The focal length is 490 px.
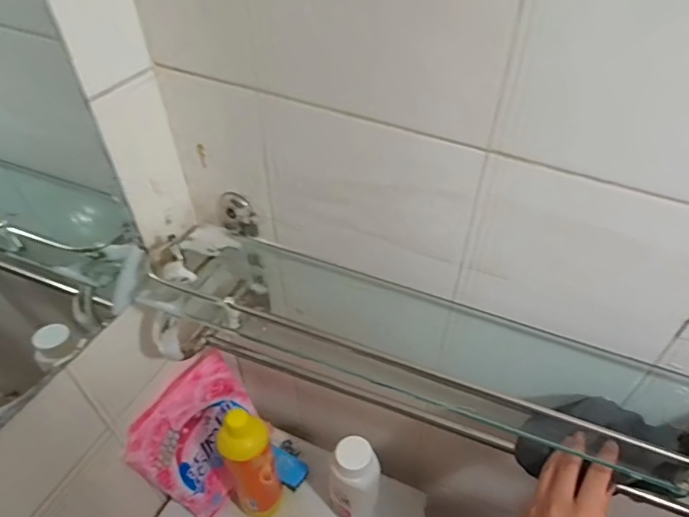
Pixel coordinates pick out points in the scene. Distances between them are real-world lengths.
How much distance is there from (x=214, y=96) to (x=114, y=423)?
0.358 m

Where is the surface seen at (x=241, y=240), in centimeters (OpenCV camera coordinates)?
(-10.5, -1.8, 53.5)

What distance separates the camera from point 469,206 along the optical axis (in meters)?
0.418

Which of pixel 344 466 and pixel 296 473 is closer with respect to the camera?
pixel 344 466

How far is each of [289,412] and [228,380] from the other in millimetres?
197

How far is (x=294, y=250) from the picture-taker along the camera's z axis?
21.56 inches

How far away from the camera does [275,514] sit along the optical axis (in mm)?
708

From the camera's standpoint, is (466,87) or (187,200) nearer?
(466,87)

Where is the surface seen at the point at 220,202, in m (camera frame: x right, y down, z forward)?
(-0.129, -0.057, 0.549)

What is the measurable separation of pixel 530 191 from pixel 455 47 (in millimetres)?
120

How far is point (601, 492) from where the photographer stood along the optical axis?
1.220 feet

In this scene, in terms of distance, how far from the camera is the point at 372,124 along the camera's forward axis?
415 millimetres

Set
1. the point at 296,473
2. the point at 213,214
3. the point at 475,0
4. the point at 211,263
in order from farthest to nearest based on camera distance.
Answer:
the point at 296,473 > the point at 213,214 > the point at 211,263 > the point at 475,0

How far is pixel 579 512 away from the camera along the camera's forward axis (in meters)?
0.362

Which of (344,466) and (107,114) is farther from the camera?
(344,466)

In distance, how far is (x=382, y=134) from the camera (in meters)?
0.417

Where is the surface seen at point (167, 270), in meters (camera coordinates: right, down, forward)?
(-0.167, 0.013, 0.501)

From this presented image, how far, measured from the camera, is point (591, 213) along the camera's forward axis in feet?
1.216

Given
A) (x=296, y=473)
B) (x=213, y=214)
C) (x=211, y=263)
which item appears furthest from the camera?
(x=296, y=473)

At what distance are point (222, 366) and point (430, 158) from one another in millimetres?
412

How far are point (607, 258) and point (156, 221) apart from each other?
429mm

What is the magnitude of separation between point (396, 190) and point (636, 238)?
0.203m

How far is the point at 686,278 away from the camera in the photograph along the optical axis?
37.5cm
